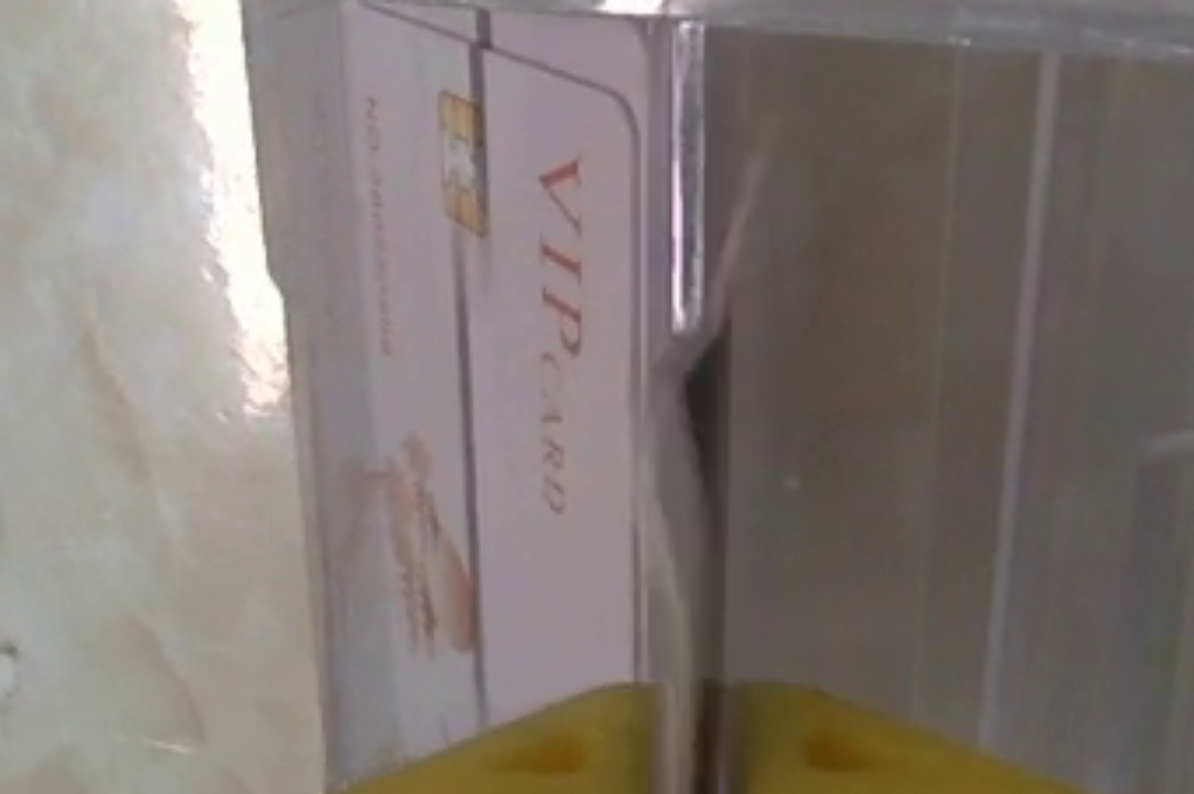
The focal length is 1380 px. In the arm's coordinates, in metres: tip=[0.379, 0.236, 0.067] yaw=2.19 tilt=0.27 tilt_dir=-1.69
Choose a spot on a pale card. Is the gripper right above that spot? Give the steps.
Pale card: at (533, 393)
Where the gripper would land: (792, 451)
Gap right in the image ≈ -0.025 m
Gap up in the image ≈ 0.007 m
Image right, in the arm's axes = (cos(yaw), sin(yaw)) = (cos(2.19), sin(2.19)) = (-0.580, 0.814)
Image up, in the arm's axes = (-sin(yaw), cos(yaw)) = (-0.814, -0.580)
Move = gap right × image right + gap up × image up = -0.025 × (-0.580, 0.814) + 0.007 × (-0.814, -0.580) = (0.009, -0.024) m
Target = tip + move = (0.379, 0.236) + (0.009, -0.024) = (0.388, 0.212) m
Distance to move = √(0.009² + (-0.024)²) = 0.026 m
Lined up (within 0.02 m)? 0.026 ≥ 0.02, so no
